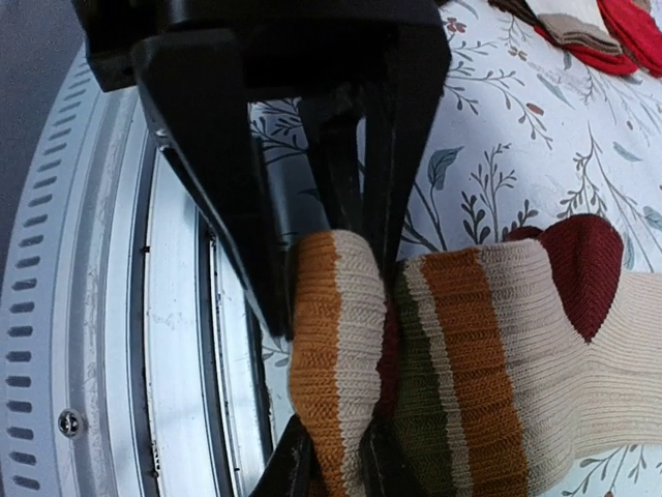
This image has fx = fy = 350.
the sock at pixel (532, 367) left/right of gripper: Right.
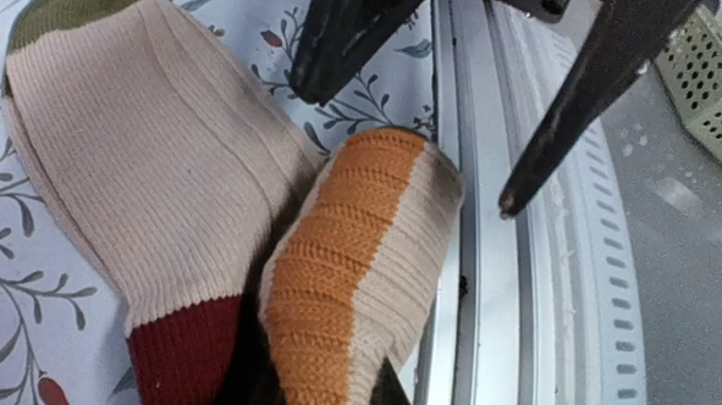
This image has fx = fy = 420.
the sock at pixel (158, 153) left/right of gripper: Left.
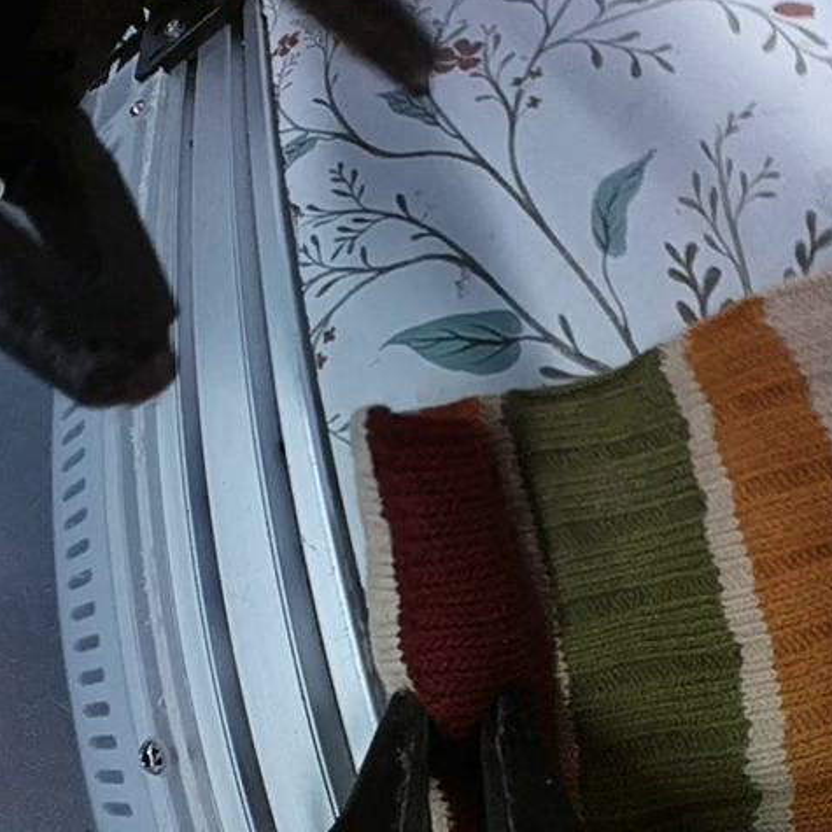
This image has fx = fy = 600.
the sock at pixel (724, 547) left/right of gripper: Right.
